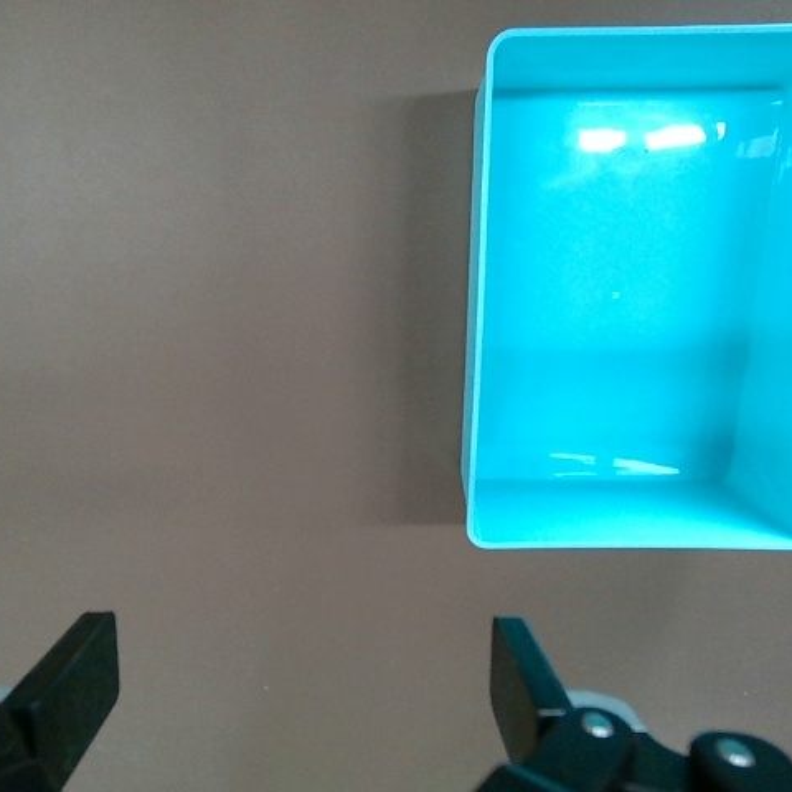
In the gripper frame, what is the left/right and up/down move toward the turquoise bin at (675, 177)? Tell me briefly.
Answer: The move is 25.0 centimeters right and 18.6 centimeters up.
How much further along its pointing direction must the tool tip go to reach the level of the turquoise bin? Tell me briefly.
Answer: Approx. 32.1 centimeters.
